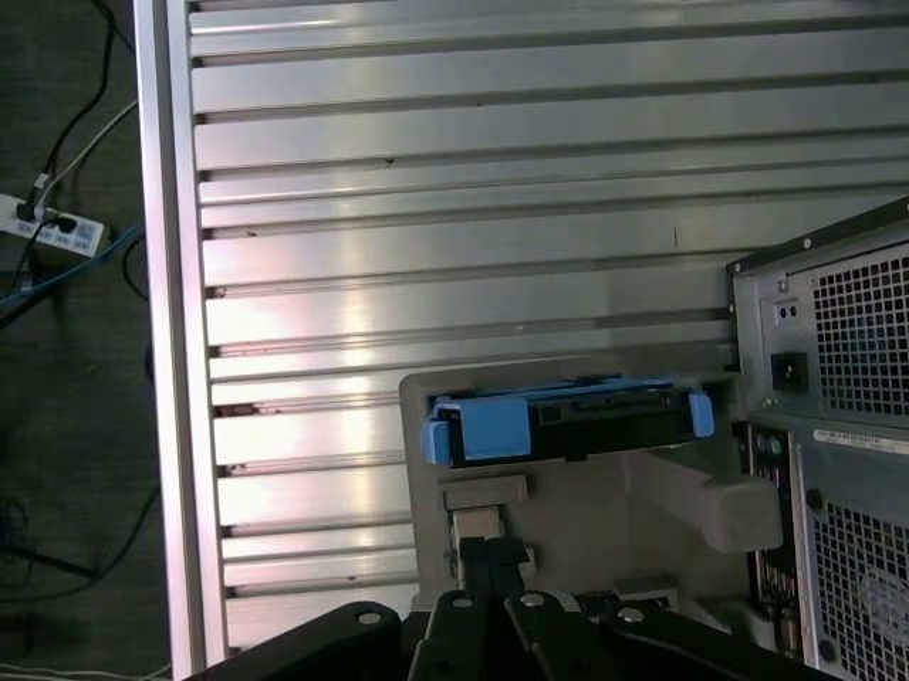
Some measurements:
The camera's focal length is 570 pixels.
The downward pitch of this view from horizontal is 86 degrees.
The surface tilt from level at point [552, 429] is 3 degrees.
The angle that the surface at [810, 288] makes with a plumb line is 0 degrees.
